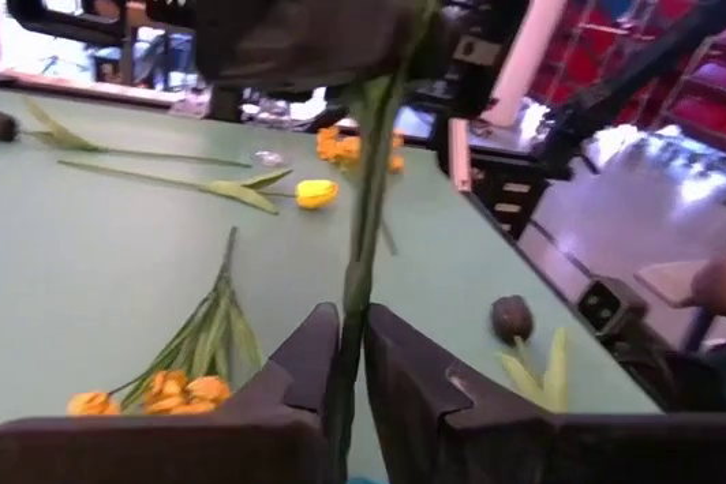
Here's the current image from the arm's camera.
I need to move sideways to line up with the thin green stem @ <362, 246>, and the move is 0.2 cm to the right.
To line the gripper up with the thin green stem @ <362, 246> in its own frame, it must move 2.0 cm up.
